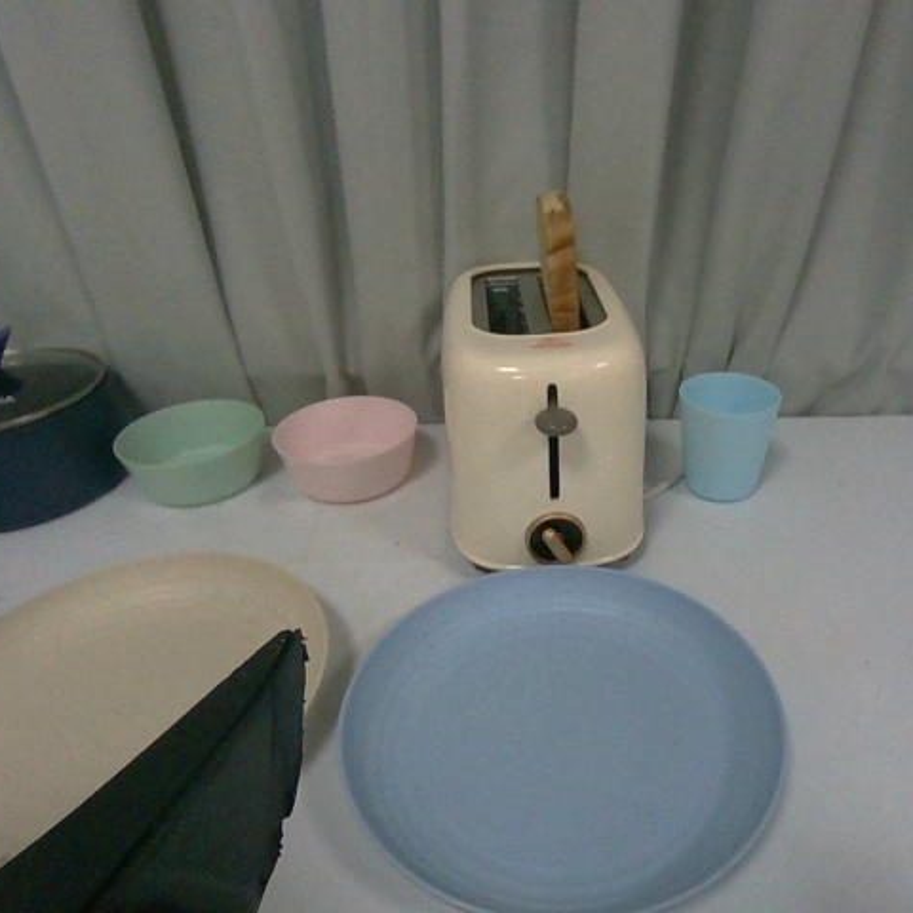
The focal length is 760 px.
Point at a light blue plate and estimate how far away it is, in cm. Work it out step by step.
Location: (562, 733)
Edges: (341, 739), (784, 739)
Span in the image = 784 - 341 = 443 px
True span ≈ 21.8 cm
Distance from the camera = focal length × true span / span in the image = 760 × 21.8 / 443 = 37.4 cm
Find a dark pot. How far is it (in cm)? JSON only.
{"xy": [16, 428], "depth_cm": 54.5}
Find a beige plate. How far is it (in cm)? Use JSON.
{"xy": [58, 689], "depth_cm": 43.1}
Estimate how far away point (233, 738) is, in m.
0.08
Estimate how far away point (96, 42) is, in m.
0.51
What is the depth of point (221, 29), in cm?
51.6
